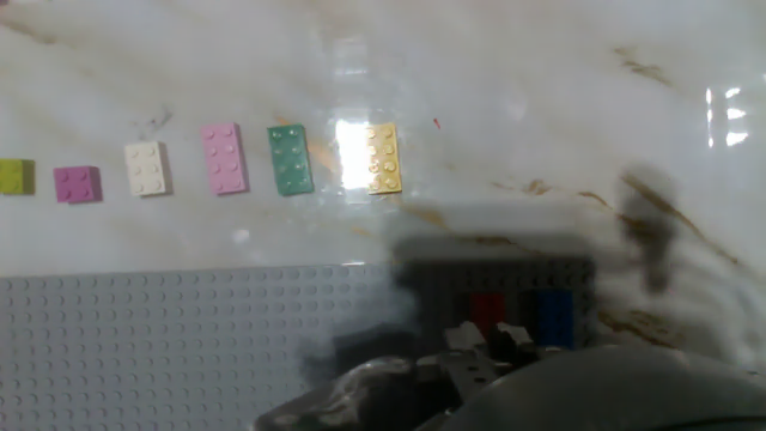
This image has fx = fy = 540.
> Scanning upward from the bottom edge of the image, which of the green brick at (285, 135) or the baseplate at (158, 351) do you hit last?
the green brick
> Answer true or false: the green brick at (285, 135) is to the left of the baseplate at (158, 351).
false
> Plotting raw top-origin pixel (x, y) centers on a standard y-up chart, which point sits nearer the chart's top, the baseplate at (158, 351) or the pink brick at (228, 172)?
the baseplate
> Approaching the green brick at (285, 135) to sweep it over to the baseplate at (158, 351): come at it from the right or left, in camera terms?
right
> If you guide a person facing the camera toward the pink brick at (228, 172) by clock directions, with 12 straight ahead, is it closer to 9 o'clock or 3 o'clock?
3 o'clock
